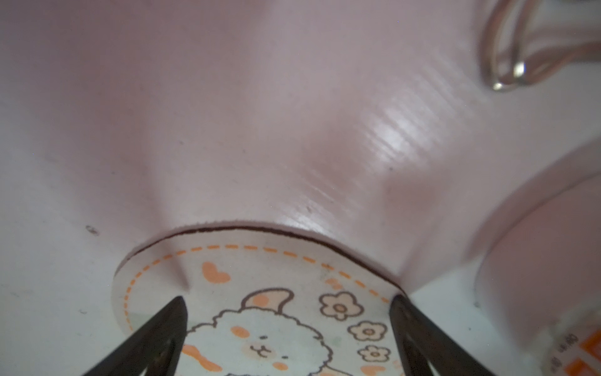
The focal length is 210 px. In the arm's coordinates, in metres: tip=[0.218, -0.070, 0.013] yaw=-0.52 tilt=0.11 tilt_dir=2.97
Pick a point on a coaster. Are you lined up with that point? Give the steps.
Coaster: at (289, 308)
Going straight down, the gripper lands at: (295, 299)
Gap right in the image ~ -0.004 m
Gap up in the image ~ -0.008 m
Image right, in the arm's axes = (cos(yaw), sin(yaw)) = (cos(-0.52), sin(-0.52)) = (0.868, -0.497)
Image up, in the arm's axes = (-sin(yaw), cos(yaw)) = (0.497, 0.868)
Move = gap right * image right + gap up * image up = -0.004 * (0.868, -0.497) + (-0.008) * (0.497, 0.868) = (-0.007, -0.005) m
Goal = tip + move = (0.218, -0.070) + (-0.007, -0.005) = (0.211, -0.075) m
Length of the move = sqrt((-0.007)**2 + (-0.005)**2) = 0.009 m
Lined up (within 0.02 m)? 0.009 < 0.02, so yes
